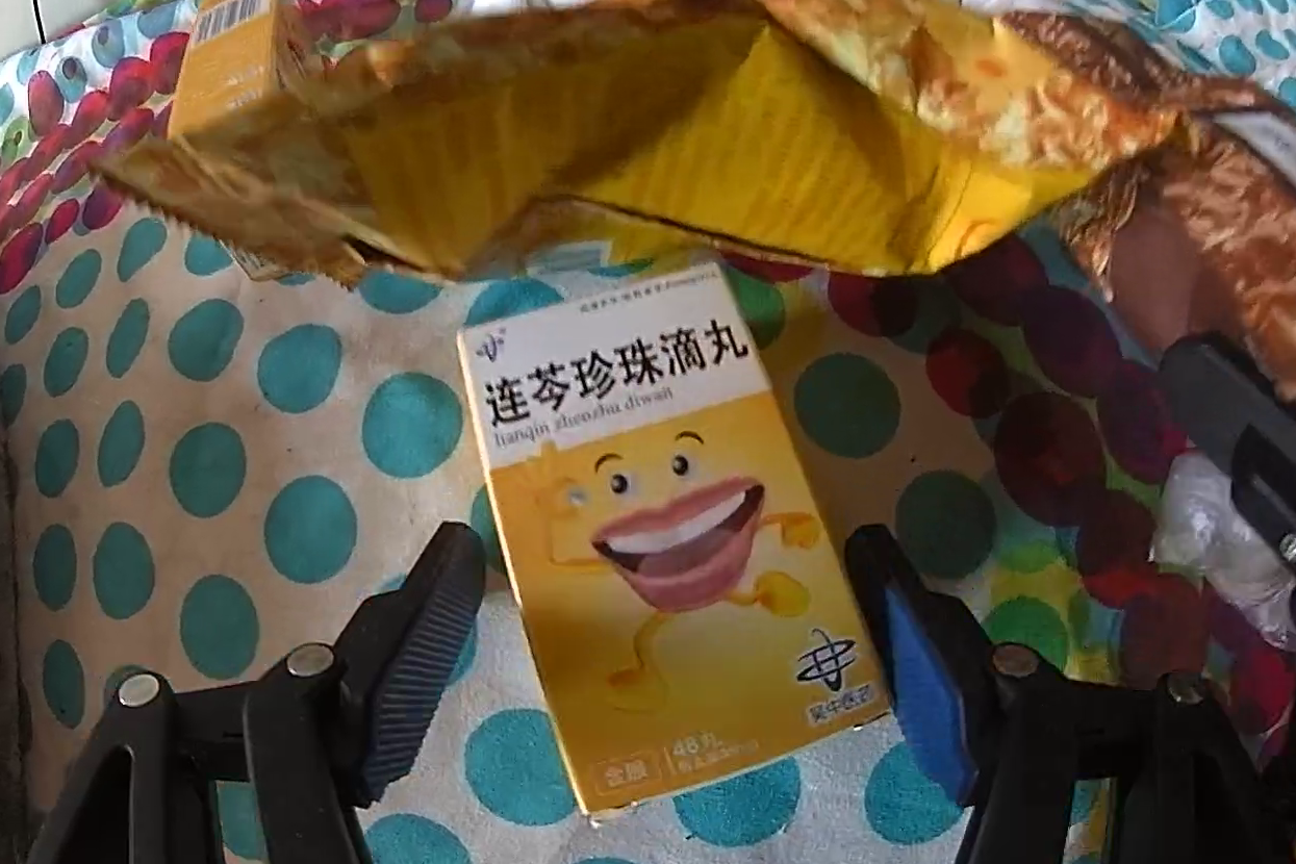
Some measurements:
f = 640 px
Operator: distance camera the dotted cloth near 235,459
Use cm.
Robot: Maybe 12.8 cm.
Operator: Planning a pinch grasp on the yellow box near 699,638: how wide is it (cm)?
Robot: Something like 4.9 cm.
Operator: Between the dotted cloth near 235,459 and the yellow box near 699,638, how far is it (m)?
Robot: roughly 0.116 m
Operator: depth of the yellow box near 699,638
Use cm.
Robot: About 9.0 cm from the camera.
